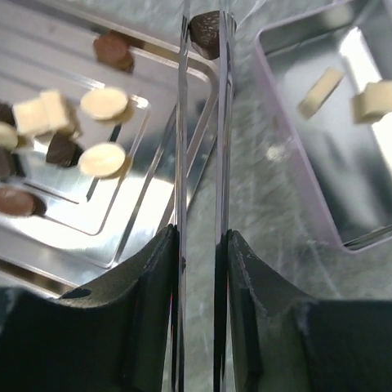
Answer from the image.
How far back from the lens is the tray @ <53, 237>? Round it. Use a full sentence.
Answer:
From where the picture was taken, the tray @ <53, 237> is about 11 inches away.
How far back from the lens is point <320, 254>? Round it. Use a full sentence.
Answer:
From where the picture was taken, point <320, 254> is about 11 inches away.
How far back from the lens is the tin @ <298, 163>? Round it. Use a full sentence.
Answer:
From where the picture was taken, the tin @ <298, 163> is about 10 inches away.
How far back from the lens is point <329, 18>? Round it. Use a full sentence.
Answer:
From where the picture was taken, point <329, 18> is about 11 inches away.
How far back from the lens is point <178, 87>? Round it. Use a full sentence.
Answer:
From where the picture was taken, point <178, 87> is about 12 inches away.
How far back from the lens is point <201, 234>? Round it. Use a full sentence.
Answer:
From where the picture was taken, point <201, 234> is about 11 inches away.
